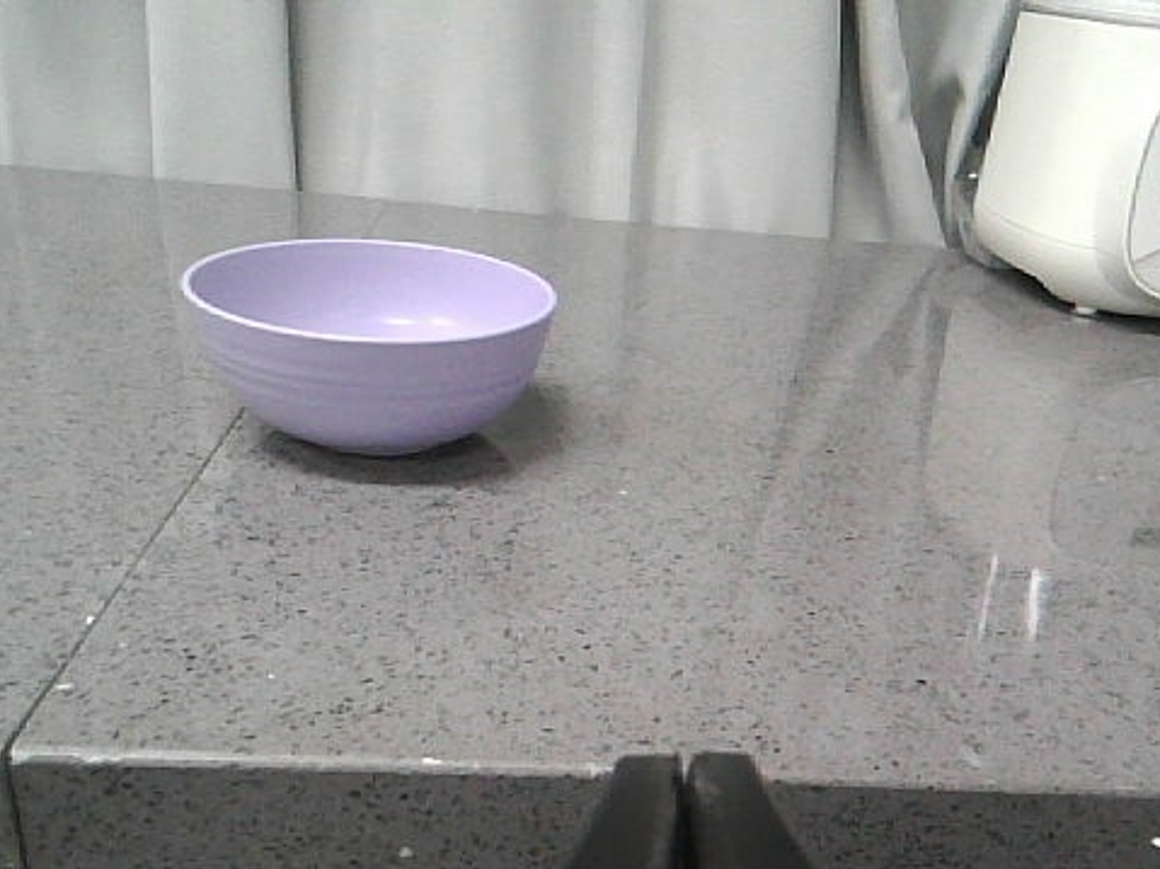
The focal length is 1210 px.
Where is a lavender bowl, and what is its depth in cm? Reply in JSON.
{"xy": [376, 349], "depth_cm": 39.7}
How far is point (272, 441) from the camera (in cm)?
45.8
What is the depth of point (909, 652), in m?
0.368
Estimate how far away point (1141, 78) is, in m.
0.675
